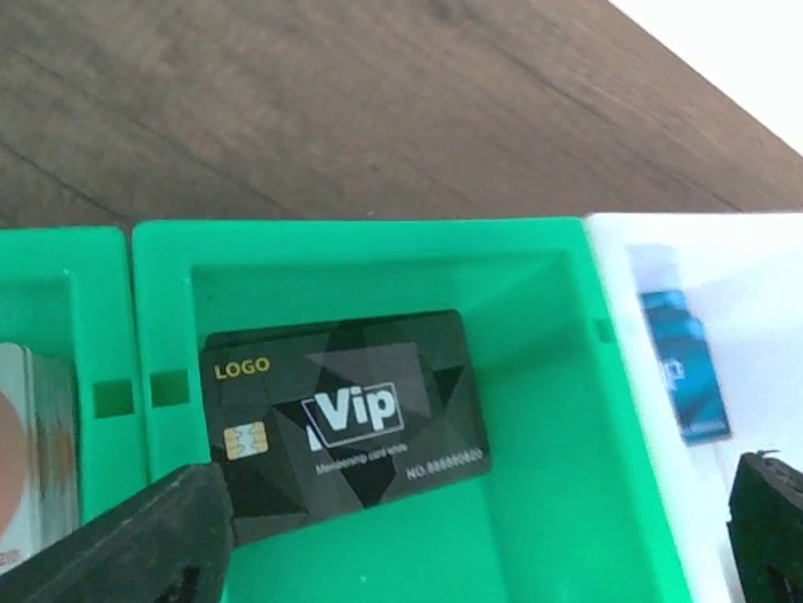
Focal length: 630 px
**Question:** To move the green bin at <545, 552> off the picture by the shortest route, should it be slid right or left?
**Answer:** right

**Question:** Which word, right or left, makes 'the dark grey credit card at <335, 417> is not to the ___ of the gripper' false from the camera's view?
**Answer:** left

